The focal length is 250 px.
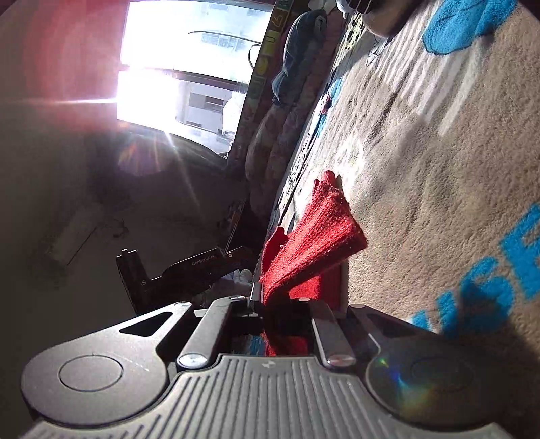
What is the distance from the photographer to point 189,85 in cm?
168.0

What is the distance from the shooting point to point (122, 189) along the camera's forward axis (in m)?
2.378

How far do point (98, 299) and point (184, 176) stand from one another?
4.400 feet

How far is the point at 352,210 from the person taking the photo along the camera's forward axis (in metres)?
0.226

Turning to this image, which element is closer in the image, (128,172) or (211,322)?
(211,322)

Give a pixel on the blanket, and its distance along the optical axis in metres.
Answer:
(438,168), 0.110 metres

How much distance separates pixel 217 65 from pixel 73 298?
87.93 inches

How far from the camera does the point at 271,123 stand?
133.4 centimetres

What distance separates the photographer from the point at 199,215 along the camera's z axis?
7.894 ft

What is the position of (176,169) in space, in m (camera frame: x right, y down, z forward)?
(-0.801, -0.536, 2.098)

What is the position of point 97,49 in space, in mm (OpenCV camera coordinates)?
(-1435, -1522, 1338)

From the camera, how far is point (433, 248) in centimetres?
10.1

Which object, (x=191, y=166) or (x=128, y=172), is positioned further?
(x=128, y=172)

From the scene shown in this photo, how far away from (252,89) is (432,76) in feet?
5.365

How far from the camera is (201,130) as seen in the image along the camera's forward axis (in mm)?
1866

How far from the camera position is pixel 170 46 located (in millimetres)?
1462

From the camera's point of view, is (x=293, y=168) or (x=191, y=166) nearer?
(x=293, y=168)

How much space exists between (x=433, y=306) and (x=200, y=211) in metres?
2.406
